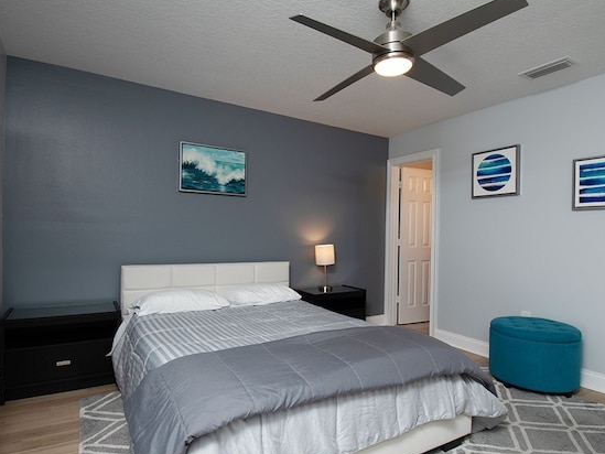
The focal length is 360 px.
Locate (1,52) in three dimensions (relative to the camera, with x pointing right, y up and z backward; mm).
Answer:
(-2246, 1301, -2706)

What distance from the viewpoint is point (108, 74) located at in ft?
10.5

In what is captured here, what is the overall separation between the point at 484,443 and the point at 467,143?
9.93ft

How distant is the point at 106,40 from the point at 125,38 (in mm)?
163

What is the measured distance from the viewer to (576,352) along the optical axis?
282 cm

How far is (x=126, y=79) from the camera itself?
130 inches

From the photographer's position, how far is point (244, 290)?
3.45m

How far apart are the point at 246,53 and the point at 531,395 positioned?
346cm

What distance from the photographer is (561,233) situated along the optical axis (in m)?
3.27

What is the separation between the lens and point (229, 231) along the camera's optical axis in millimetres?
3843

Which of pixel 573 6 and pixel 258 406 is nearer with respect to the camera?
pixel 258 406

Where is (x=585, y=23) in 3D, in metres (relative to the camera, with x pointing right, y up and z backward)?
(1.77, 1.27, -2.33)

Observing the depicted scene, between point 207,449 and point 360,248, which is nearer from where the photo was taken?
point 207,449

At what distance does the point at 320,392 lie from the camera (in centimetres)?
157

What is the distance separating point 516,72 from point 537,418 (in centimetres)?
265

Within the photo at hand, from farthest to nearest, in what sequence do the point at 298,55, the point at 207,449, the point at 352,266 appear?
1. the point at 352,266
2. the point at 298,55
3. the point at 207,449

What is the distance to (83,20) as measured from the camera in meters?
2.38

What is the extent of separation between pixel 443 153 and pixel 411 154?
0.47 metres

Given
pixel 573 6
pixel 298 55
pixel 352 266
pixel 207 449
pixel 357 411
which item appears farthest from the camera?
pixel 352 266

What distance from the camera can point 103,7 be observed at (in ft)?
7.35

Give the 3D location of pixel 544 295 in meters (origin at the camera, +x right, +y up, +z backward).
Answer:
(2.25, -0.64, -3.36)

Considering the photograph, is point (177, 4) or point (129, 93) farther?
point (129, 93)

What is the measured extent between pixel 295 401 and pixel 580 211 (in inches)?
120
